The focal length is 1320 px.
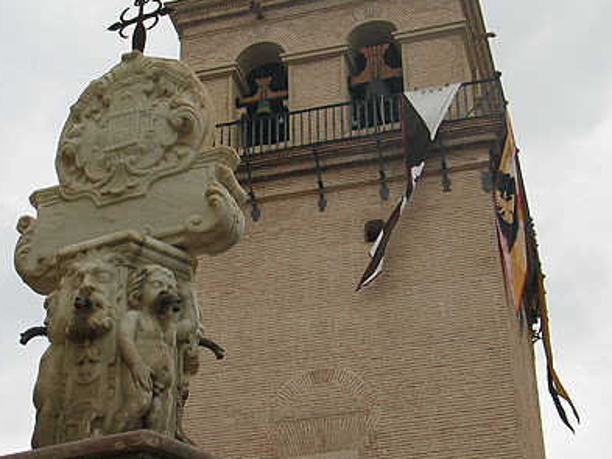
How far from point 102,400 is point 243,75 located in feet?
52.1

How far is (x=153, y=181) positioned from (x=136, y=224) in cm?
28

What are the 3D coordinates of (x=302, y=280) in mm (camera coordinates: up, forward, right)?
(-695, 17893, -42)

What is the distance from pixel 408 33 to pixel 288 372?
6105 mm

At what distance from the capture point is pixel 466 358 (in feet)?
54.0

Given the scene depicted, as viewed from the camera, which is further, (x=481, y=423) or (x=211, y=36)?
(x=211, y=36)

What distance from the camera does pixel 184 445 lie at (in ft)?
16.8

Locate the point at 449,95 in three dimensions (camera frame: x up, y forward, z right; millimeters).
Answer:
(1835, 18225, 1964)

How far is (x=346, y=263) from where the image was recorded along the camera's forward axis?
17.8 metres

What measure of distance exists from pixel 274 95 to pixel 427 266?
500 cm

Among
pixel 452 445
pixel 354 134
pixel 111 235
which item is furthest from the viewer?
pixel 354 134

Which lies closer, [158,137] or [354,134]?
[158,137]

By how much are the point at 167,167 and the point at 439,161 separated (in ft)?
37.9

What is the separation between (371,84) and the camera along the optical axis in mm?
20187

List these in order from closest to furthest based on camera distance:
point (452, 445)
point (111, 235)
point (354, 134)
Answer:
1. point (111, 235)
2. point (452, 445)
3. point (354, 134)

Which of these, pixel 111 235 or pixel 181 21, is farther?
pixel 181 21

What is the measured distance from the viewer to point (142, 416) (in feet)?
19.8

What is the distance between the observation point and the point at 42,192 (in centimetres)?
731

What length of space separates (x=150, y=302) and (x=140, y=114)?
4.93 feet

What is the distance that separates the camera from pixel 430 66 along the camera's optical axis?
1993cm

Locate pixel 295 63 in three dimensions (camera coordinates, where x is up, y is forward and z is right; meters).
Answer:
(2.61, 20.87, -0.17)

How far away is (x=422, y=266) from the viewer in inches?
686

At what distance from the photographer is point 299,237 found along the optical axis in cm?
1835
